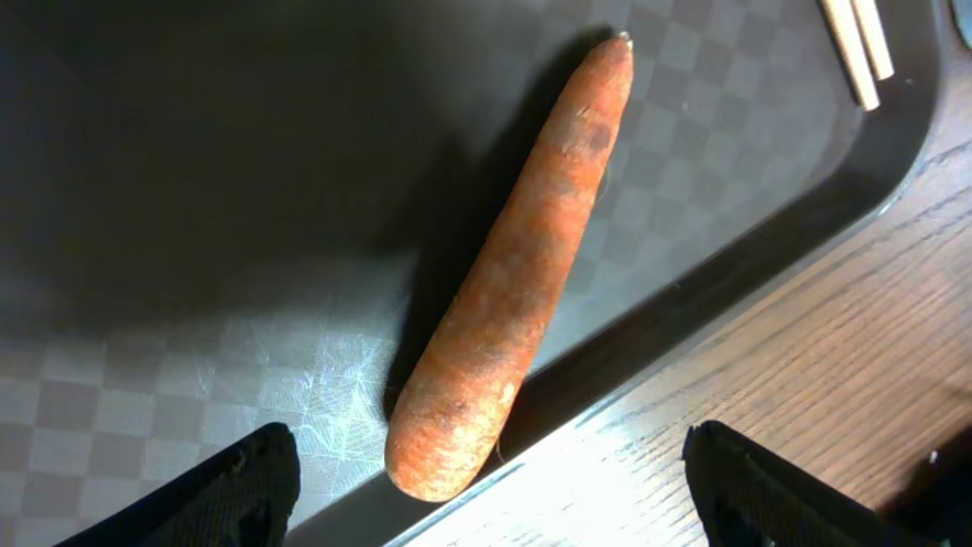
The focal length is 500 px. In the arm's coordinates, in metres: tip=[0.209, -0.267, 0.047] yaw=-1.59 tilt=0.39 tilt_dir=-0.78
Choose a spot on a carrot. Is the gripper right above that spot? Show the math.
Carrot: pixel (460, 389)
Where the gripper would land: (456, 395)
Error right in the image ≈ 0.001 m
Error up in the image ≈ 0.001 m
Image right, in the arm's axes = (cos(yaw), sin(yaw)) = (cos(-1.59), sin(-1.59)) = (-0.019, -1.000)
Image up, in the arm's axes = (-sin(yaw), cos(yaw)) = (1.000, -0.019)
Move = error right × image right + error up × image up = 0.001 × (-0.019, -1.000) + 0.001 × (1.000, -0.019) = (0.001, -0.001) m
New position = tip + move = (0.209, -0.267) + (0.001, -0.001) = (0.210, -0.268) m
Length of the move = √(0.001² + (-0.001)²) = 0.001 m
Lined up (within 0.02 m)? 0.001 < 0.02, so yes
